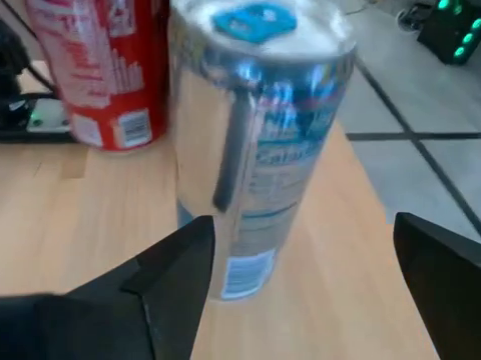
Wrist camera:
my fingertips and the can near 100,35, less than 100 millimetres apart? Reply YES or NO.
NO
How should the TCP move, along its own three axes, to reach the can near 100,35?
left by 98 millimetres, up by 67 millimetres and forward by 82 millimetres
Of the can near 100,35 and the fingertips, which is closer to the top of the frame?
the can near 100,35
